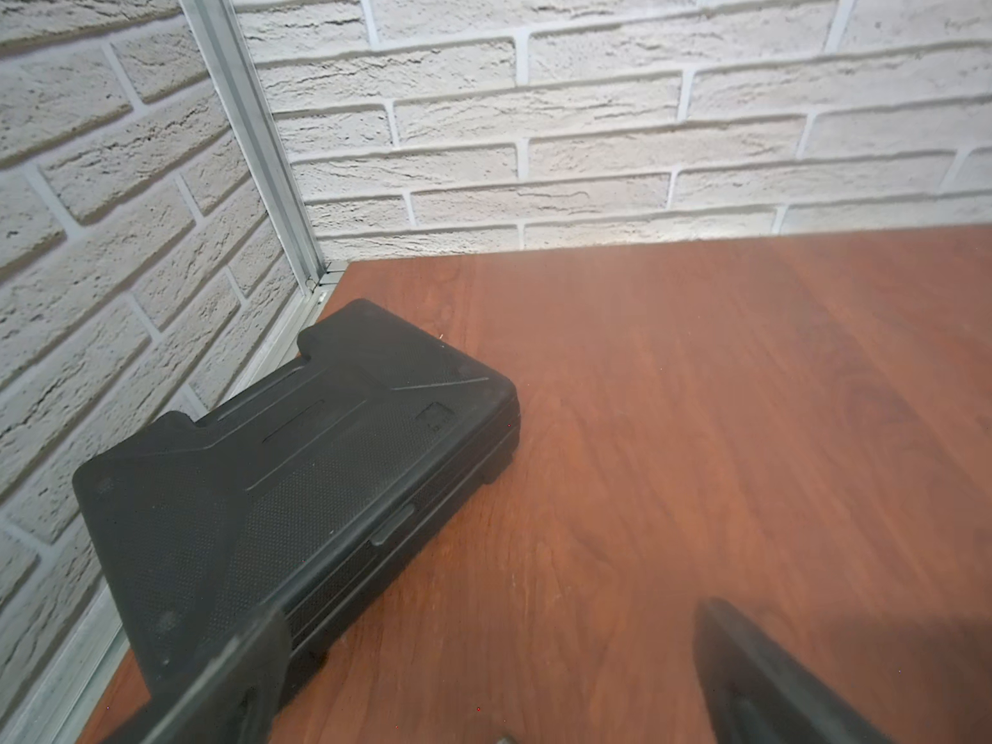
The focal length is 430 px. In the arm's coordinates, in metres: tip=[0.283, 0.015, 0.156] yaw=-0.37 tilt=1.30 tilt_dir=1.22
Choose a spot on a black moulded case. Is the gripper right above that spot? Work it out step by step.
Black moulded case: pixel (279, 502)
Where the gripper would land: below the image
Gap right in the image: about -0.126 m
Gap up in the image: about 0.096 m
Image right, in the arm's axes = (cos(yaw), sin(yaw)) = (cos(-0.37), sin(-0.37)) = (0.932, -0.362)
Image up, in the arm's axes = (-sin(yaw), cos(yaw)) = (0.362, 0.932)
Move = gap right * image right + gap up * image up = -0.126 * (0.932, -0.362) + 0.096 * (0.362, 0.932) = (-0.083, 0.135) m
New position = tip + move = (0.283, 0.015) + (-0.083, 0.135) = (0.200, 0.150) m
Length of the move = sqrt((-0.083)^2 + 0.135^2) = 0.158 m
Lined up (within 0.02 m)? 0.158 >= 0.02, so no
